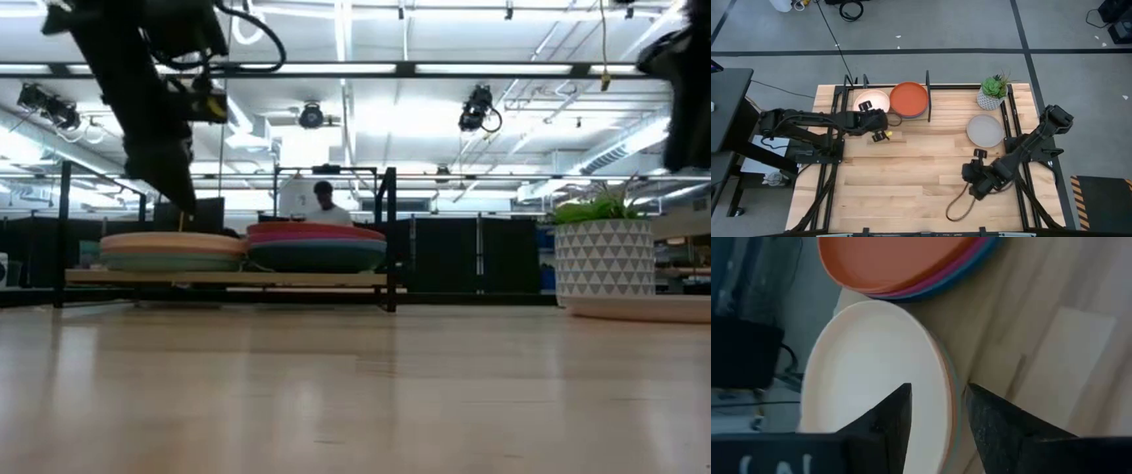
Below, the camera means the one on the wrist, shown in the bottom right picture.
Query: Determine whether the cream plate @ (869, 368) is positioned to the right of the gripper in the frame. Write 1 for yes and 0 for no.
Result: 0
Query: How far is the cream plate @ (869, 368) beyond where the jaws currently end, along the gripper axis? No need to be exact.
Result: 12 centimetres.
